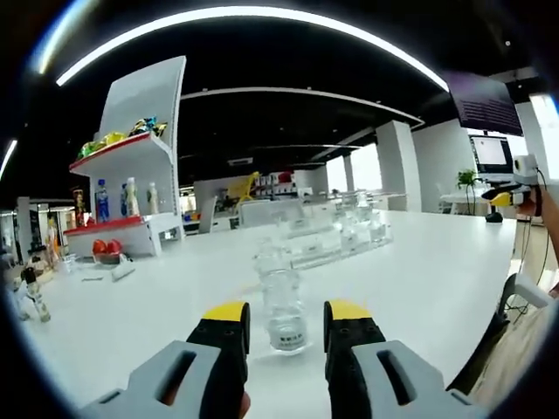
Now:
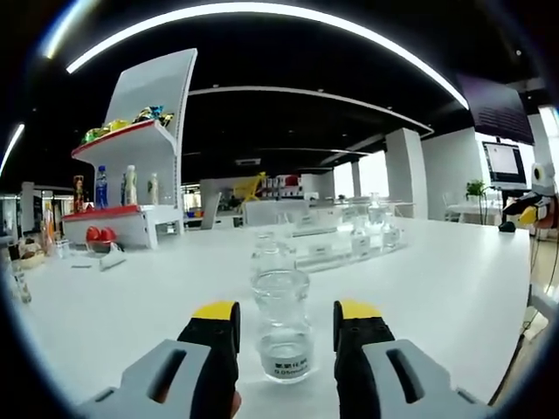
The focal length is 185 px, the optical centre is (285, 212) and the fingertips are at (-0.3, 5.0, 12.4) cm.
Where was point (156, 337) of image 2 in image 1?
[166, 337]
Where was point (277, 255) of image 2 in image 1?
[275, 258]
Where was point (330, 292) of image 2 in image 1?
[322, 285]
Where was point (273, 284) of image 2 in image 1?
[273, 280]
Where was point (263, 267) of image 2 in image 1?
[263, 268]
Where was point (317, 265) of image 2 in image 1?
[310, 262]
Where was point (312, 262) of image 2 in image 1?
[305, 260]
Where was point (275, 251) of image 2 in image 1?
[273, 255]
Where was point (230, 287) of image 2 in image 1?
[235, 286]
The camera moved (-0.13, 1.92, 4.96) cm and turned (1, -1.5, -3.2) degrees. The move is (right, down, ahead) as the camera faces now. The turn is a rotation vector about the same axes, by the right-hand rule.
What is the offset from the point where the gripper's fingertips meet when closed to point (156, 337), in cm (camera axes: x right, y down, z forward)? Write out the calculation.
Same point in image 1: (166, 337)
Lens distortion: too large to triangulate
Depth by eye ≈ 13.5 cm
Right of the camera ≈ -14.7 cm
Down from the camera ≈ 14.2 cm
From the fingertips = (right, down, depth) − fingertips = (-14.7, 14.2, 13.5) − (-0.3, 5.0, 12.4) = (-14.4, 9.2, 1.1) cm
Between the fingers? no
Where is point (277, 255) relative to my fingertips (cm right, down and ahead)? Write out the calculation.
Same point in image 1: (275, 258)
Lens distortion: small
Corrected for the turn = (275, 258) rotated by (-1, 1.5, 3.2) degrees = (277, 261)
Disparity in y = 261 − 255 = 6 px, too small to triangulate
Depth by eye ≈ 20.8 cm
Right of the camera = (x − centre x) × depth / focal length = (277 − 285) × 20.8 / 185 = -0.9 cm
Down from the camera = (y − centre y) × depth / focal length = (255 − 212) × 20.8 / 185 = 4.8 cm
From the fingertips = (right, down, depth) − fingertips = (-0.9, 4.8, 20.8) − (-0.3, 5.0, 12.4) = (-0.6, -0.2, 8.4) cm
Between the fingers? no
